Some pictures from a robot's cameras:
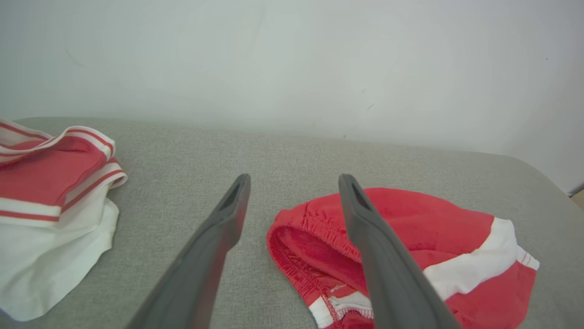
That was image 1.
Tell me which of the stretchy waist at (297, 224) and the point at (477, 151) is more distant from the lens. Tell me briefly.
Looks like the point at (477, 151).

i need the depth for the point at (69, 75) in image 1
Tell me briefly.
It's roughly 376 mm from the lens.

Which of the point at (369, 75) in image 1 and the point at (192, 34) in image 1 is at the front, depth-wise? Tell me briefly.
The nearer one is the point at (192, 34) in image 1.

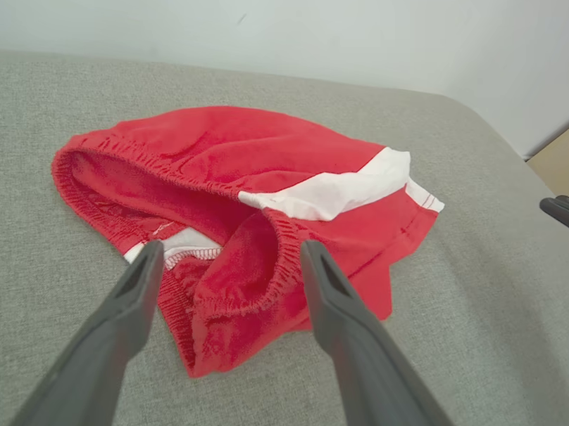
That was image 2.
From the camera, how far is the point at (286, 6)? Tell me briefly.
About 514 mm.

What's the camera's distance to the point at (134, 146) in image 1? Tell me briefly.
That's 270 mm.

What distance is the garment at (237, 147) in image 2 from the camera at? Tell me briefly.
That's 217 mm.

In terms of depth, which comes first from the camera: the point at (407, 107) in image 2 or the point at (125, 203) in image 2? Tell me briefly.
It looks like the point at (125, 203) in image 2 is nearer.

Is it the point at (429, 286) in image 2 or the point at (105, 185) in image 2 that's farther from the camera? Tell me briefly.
That would be the point at (429, 286) in image 2.

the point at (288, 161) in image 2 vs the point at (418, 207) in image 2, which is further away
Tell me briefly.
It's the point at (418, 207) in image 2.

